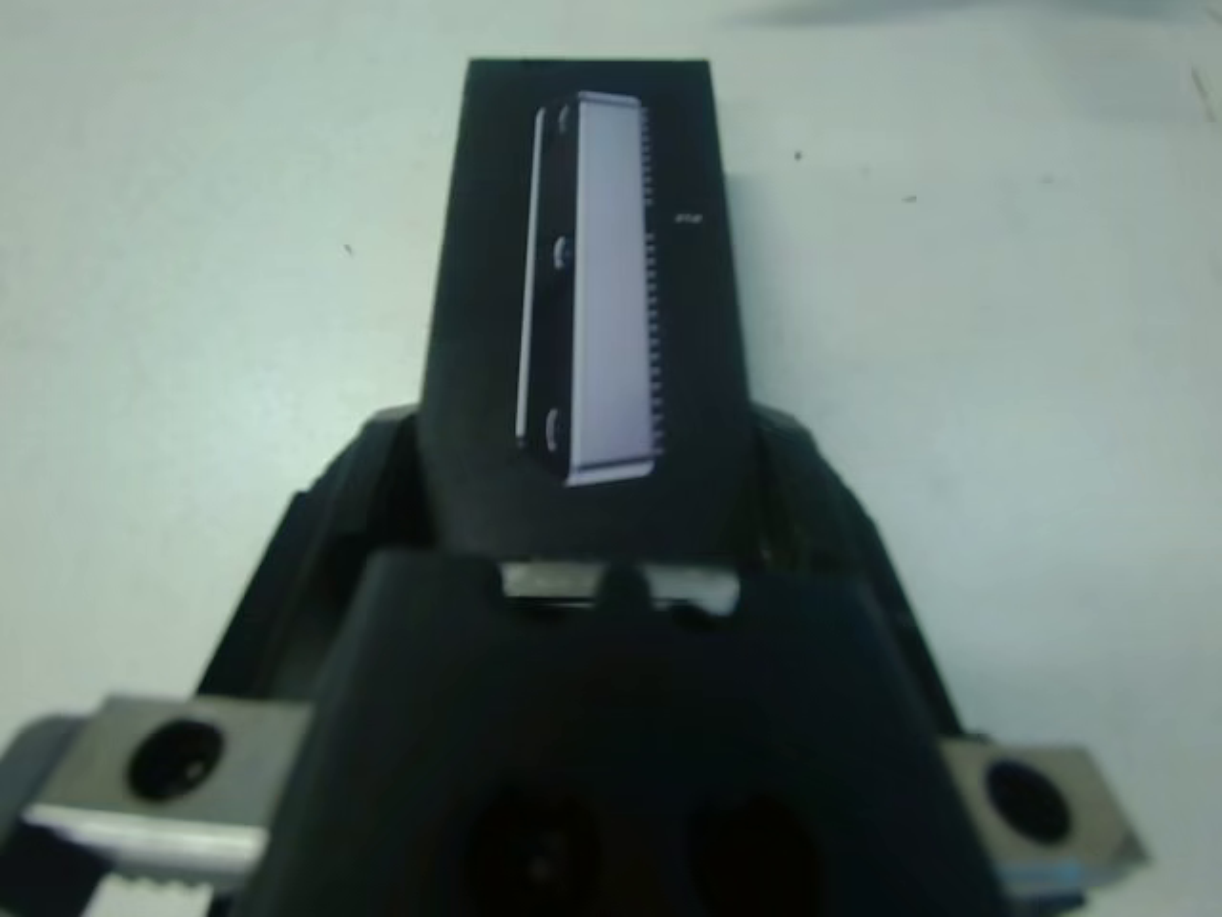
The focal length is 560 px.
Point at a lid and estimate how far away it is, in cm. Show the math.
Position in the image: (579, 306)
Opposite edges: (434, 311), (736, 311)
Size in the image = 736 - 434 = 302 px
Real size ≈ 5.5 cm
Depth = focal length · real size / size in the image = 560 · 5.5 / 302 = 10.2 cm
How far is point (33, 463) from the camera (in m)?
0.163
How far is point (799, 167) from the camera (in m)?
0.159
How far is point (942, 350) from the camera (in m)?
0.146
